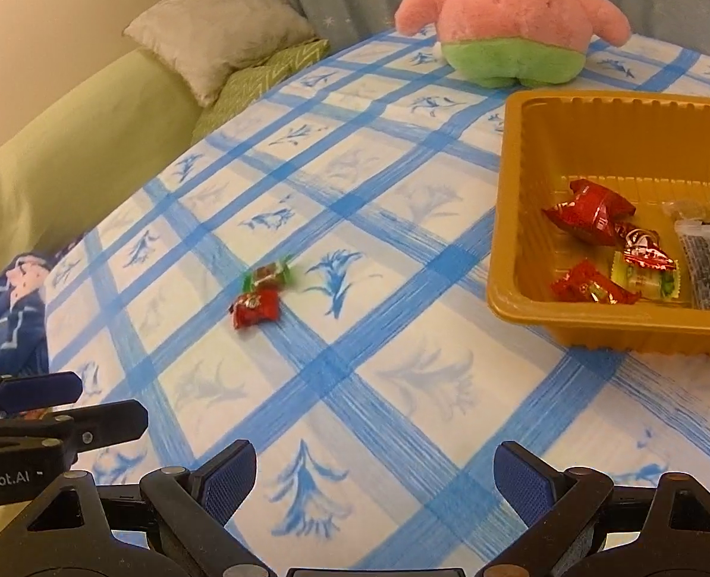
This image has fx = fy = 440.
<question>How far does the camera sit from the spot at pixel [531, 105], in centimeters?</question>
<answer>around 29.3 cm</answer>
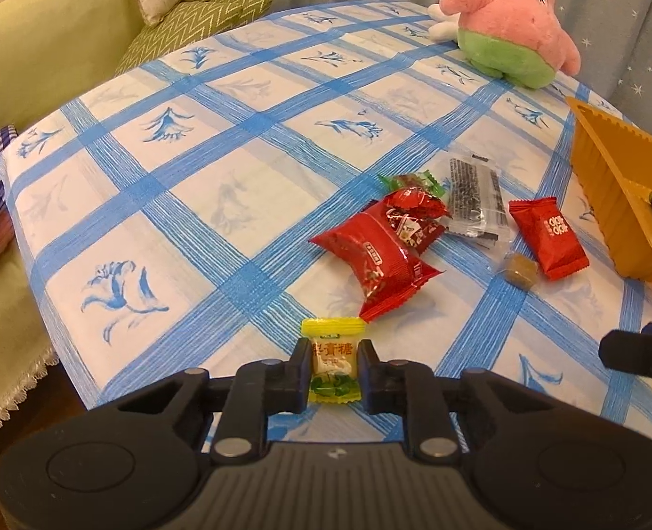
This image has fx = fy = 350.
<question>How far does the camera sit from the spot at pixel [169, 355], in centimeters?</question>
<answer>around 16.5 cm</answer>
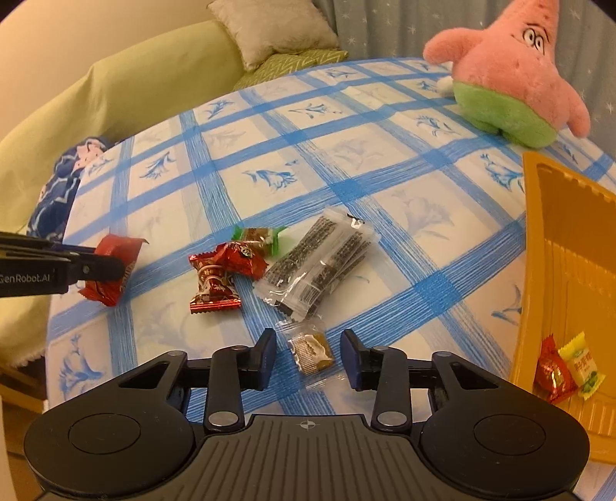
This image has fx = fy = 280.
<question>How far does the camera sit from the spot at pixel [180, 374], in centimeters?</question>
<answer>around 7.7 cm</answer>
